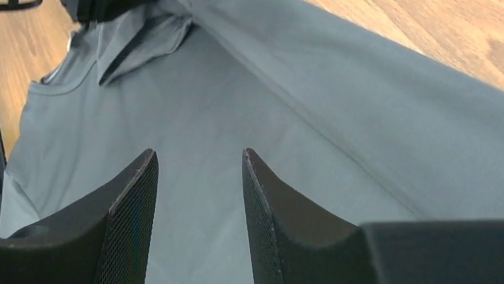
> how far do I still have to push forward to be even with the grey cloth at pixel 381,133
1: 2.9 inches 2: 4.9 inches 3: 1.7 inches 4: 8.2 inches
1: 2.9 inches
